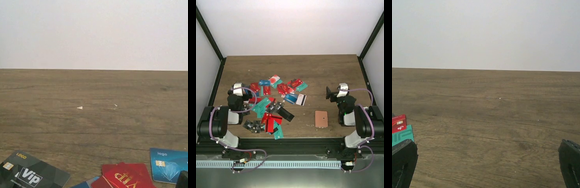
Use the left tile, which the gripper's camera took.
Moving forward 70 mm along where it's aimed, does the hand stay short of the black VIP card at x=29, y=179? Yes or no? yes
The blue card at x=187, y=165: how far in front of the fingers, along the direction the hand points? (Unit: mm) approximately 121 mm
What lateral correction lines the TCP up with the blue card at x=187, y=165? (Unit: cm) 12.8 cm to the right
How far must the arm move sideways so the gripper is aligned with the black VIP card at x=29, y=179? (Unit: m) 0.062 m to the left
